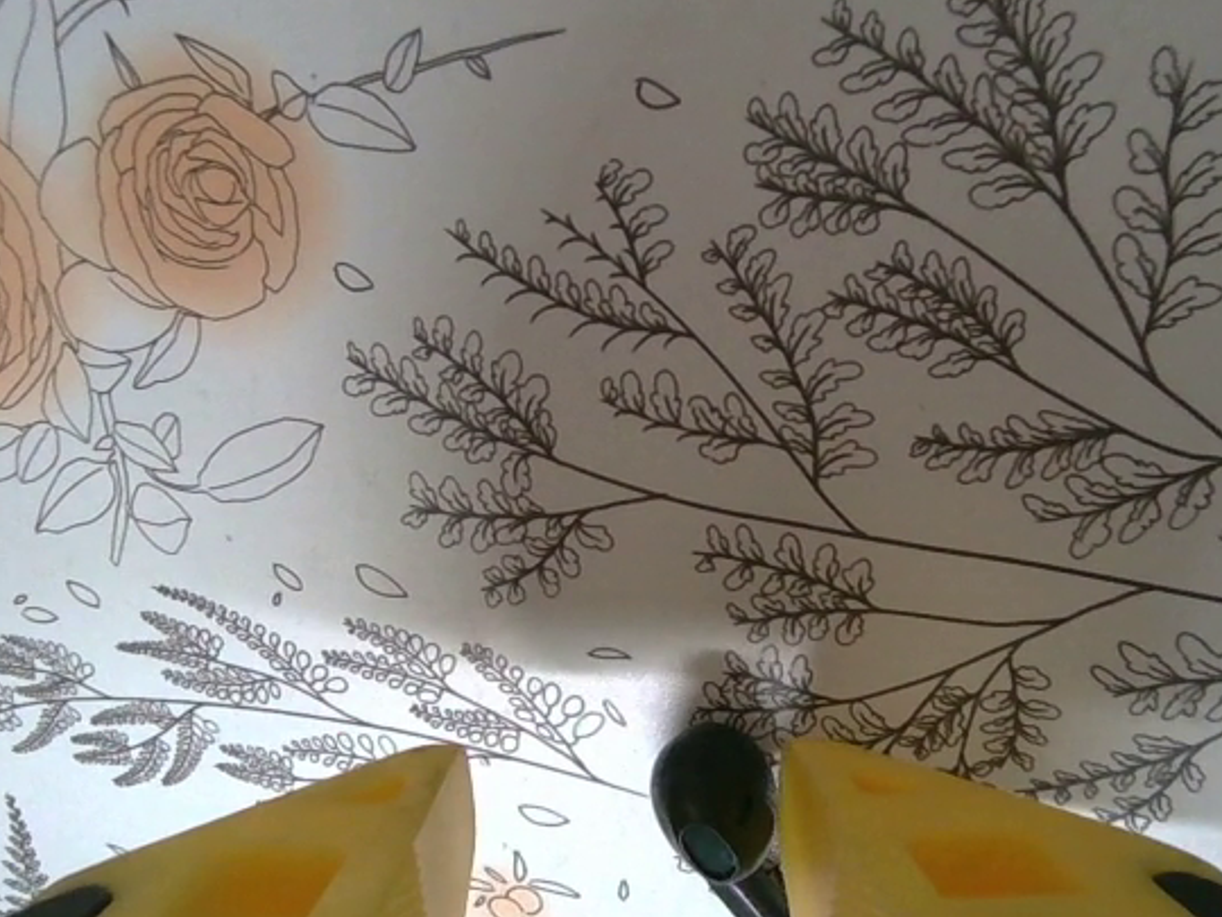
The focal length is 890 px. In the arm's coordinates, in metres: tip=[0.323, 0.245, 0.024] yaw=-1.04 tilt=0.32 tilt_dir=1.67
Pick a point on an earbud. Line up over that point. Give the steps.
Earbud: at (716, 820)
Going straight down, the gripper lands at: (652, 719)
Error right in the picture: about 0.009 m
Error up in the picture: about -0.005 m
Picture right, in the arm's axes = (cos(yaw), sin(yaw)) = (cos(-1.04), sin(-1.04)) = (0.506, -0.862)
Picture up, in the arm's axes = (-sin(yaw), cos(yaw)) = (0.862, 0.506)
Move = error right * picture right + error up * picture up = 0.009 * (0.506, -0.862) + (-0.005) * (0.862, 0.506) = (0.000, -0.010) m
Goal = tip + move = (0.323, 0.245) + (0.000, -0.010) = (0.323, 0.235) m
Distance to move = sqrt(0.000^2 + (-0.010)^2) = 0.010 m
Lined up before moving (within 0.02 m)? 0.010 < 0.02, so yes
